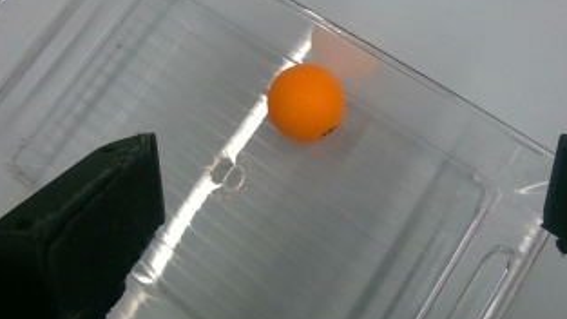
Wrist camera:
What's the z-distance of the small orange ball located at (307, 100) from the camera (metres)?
Approx. 0.190 m
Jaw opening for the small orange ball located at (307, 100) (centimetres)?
Approx. 3.7 cm
